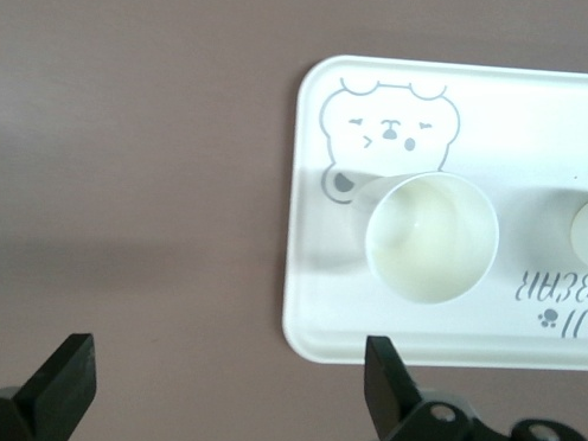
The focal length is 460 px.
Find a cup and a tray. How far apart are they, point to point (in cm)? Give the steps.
Cup: at (429, 229), depth ≈ 34.1 cm
Tray: at (543, 139), depth ≈ 34.1 cm
Difference in the image plane ≈ 10.9 cm
Depth difference = 34.1 − 34.1 = 0.0 cm
Total distance = √(difference in the image plane² + depth difference²) = √(10.9² + 0.0²) = 10.9 cm
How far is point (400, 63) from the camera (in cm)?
32.0
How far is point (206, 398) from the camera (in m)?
0.345
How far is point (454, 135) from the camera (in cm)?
33.6
